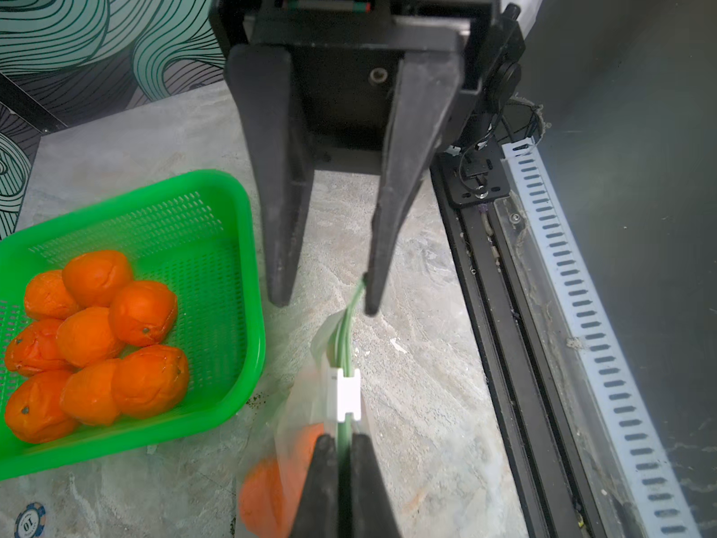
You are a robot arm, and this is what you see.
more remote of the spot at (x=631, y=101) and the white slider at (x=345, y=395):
The spot at (x=631, y=101)
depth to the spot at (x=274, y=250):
4.0 inches
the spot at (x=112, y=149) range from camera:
20.8 inches
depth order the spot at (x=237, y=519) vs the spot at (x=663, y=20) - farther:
The spot at (x=663, y=20)
